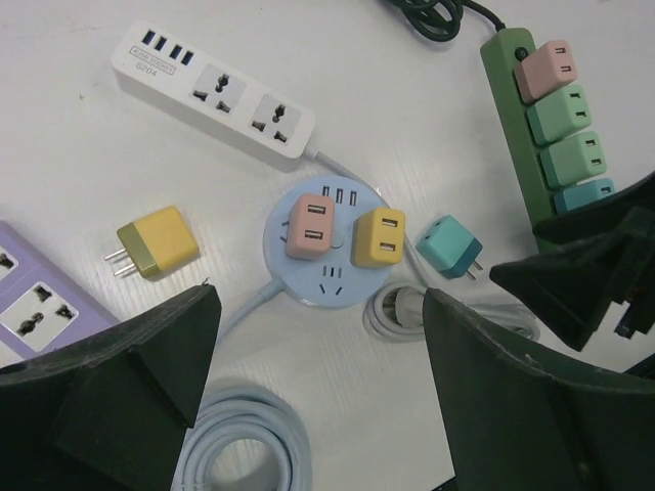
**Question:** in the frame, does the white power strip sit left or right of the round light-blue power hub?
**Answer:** left

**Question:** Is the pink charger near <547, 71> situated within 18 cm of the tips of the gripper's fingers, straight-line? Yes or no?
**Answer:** no

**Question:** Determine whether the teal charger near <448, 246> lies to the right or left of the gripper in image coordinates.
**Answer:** right

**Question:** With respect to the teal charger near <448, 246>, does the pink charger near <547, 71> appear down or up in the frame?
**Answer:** up

